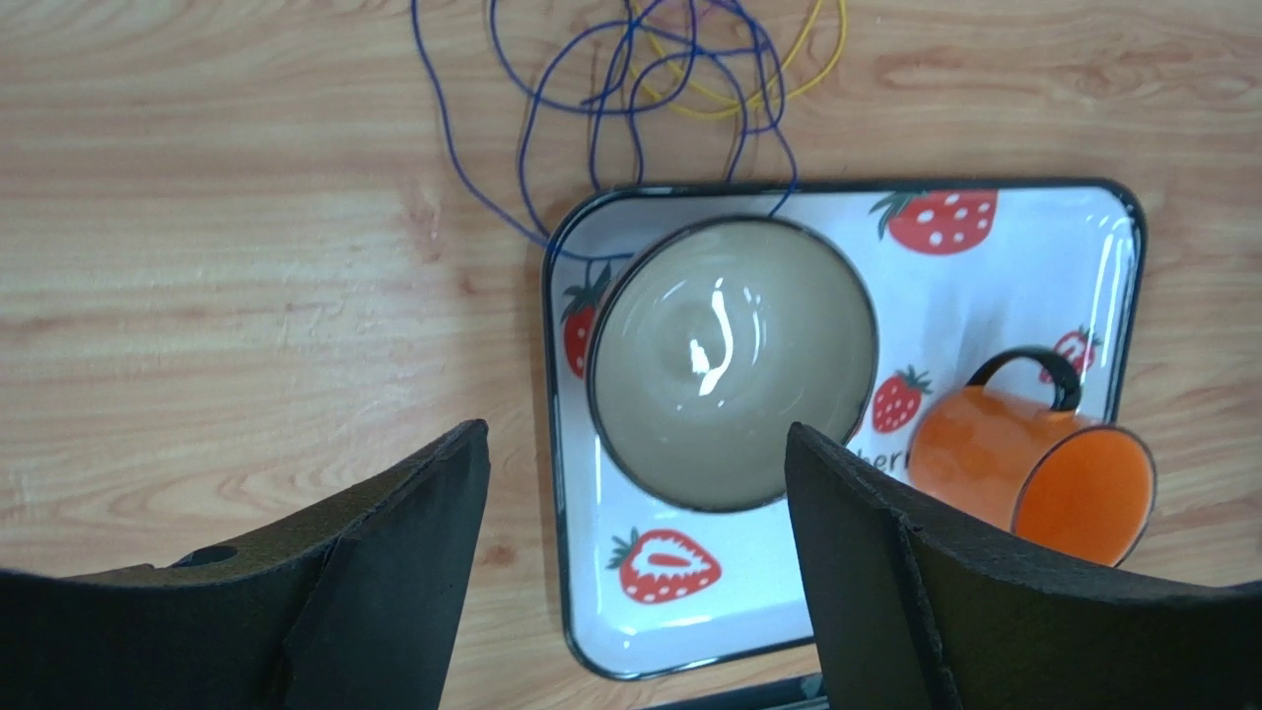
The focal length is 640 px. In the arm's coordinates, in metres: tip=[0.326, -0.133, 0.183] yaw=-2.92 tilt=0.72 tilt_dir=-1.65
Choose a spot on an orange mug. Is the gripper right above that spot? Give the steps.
Orange mug: at (1036, 455)
Going straight down, the gripper lands at: (552, 338)
Error right in the image ≈ 0.221 m
Error up in the image ≈ -0.052 m
Image right, in the arm's axes = (cos(yaw), sin(yaw)) = (cos(-2.92), sin(-2.92)) = (-0.976, -0.220)
Image up, in the arm's axes = (-sin(yaw), cos(yaw)) = (0.220, -0.976)
Move = error right * image right + error up * image up = 0.221 * (-0.976, -0.220) + (-0.052) * (0.220, -0.976) = (-0.227, 0.002) m
Goal = tip + move = (0.326, -0.133) + (-0.227, 0.002) = (0.099, -0.131) m
Distance to move = sqrt((-0.227)^2 + 0.002^2) = 0.227 m
Lined up (within 0.02 m)? 0.227 >= 0.02, so no
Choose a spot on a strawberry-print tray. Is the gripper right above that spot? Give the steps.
Strawberry-print tray: at (997, 262)
Going straight down, the gripper lands at: (552, 338)
Error right in the image ≈ 0.257 m
Error up in the image ≈ 0.036 m
Image right, in the arm's axes = (cos(yaw), sin(yaw)) = (cos(-2.92), sin(-2.92)) = (-0.976, -0.220)
Image up, in the arm's axes = (-sin(yaw), cos(yaw)) = (0.220, -0.976)
Move = error right * image right + error up * image up = 0.257 * (-0.976, -0.220) + 0.036 * (0.220, -0.976) = (-0.243, -0.092) m
Goal = tip + move = (0.326, -0.133) + (-0.243, -0.092) = (0.083, -0.225) m
Distance to move = sqrt((-0.243)^2 + (-0.092)^2) = 0.260 m
Lined up (within 0.02 m)? 0.260 >= 0.02, so no
